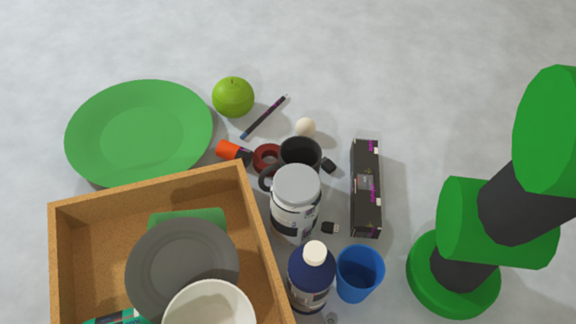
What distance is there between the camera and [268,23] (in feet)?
3.64

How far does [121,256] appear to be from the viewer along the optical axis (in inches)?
29.33

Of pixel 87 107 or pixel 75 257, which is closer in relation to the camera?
pixel 75 257

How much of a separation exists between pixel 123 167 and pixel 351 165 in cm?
40.9

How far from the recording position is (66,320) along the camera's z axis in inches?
25.28

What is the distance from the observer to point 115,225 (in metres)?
0.78

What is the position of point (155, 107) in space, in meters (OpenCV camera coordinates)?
(-0.262, -0.109, 0.931)

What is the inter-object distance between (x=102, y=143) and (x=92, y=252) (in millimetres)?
219

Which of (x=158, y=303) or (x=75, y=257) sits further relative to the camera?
(x=75, y=257)

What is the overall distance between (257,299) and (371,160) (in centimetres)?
31.3

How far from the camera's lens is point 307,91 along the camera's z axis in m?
0.98

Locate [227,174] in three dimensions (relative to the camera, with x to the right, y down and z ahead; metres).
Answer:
(-0.101, 0.021, 0.784)

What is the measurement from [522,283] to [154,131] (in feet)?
2.29

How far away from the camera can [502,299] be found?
73.0 centimetres

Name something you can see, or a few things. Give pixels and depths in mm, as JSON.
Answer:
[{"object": "plug", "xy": [327, 165], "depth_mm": 851}, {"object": "cup", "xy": [358, 272], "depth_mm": 734}, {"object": "battery", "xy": [234, 152], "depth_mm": 839}]

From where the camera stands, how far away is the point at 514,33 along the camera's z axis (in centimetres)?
113.1

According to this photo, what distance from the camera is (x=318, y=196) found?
2.263 feet
